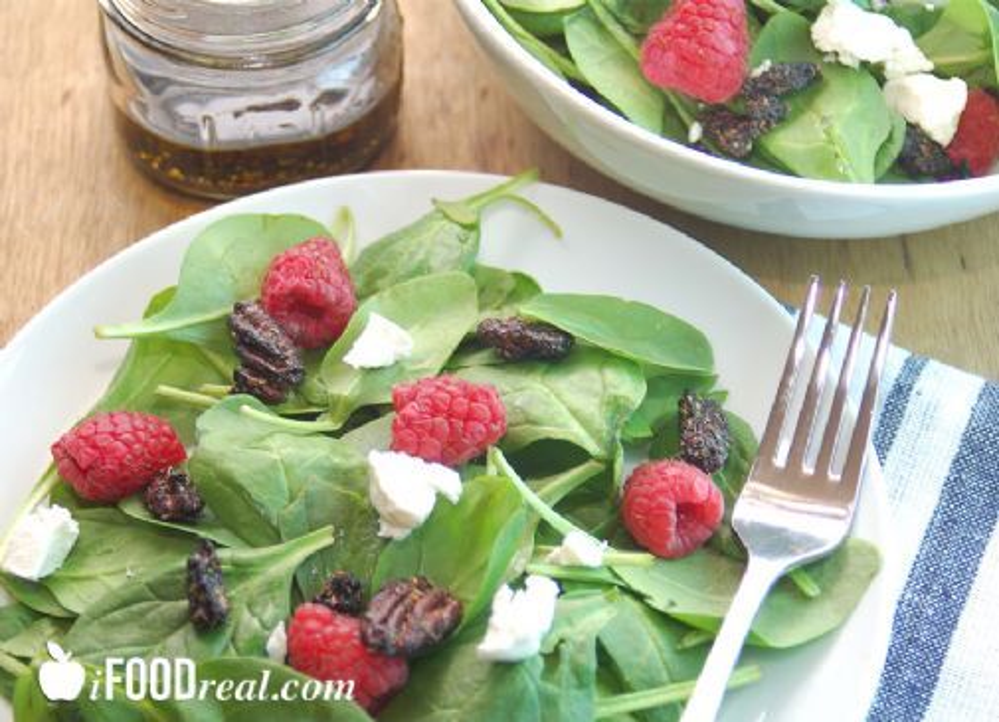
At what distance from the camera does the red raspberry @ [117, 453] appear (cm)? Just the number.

48.7

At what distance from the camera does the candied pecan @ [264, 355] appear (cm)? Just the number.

50.8

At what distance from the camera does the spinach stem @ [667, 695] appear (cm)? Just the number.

46.4

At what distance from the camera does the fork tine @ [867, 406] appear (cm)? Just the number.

50.9

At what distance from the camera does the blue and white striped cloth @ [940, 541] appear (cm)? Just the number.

52.6

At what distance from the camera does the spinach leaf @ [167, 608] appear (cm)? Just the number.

46.7

